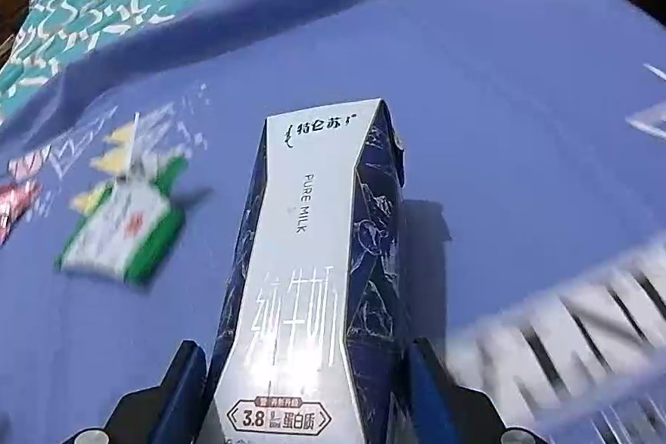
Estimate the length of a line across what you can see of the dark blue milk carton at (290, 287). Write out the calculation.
Physical size ≈ 4.3 cm
Endpoints: (229, 283), (398, 294)
Size in pixels = √((398 - 229)² + (294 - 283)²) = 169 px
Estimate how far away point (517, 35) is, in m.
0.24
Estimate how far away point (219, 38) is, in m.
0.38
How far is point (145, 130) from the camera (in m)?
0.34
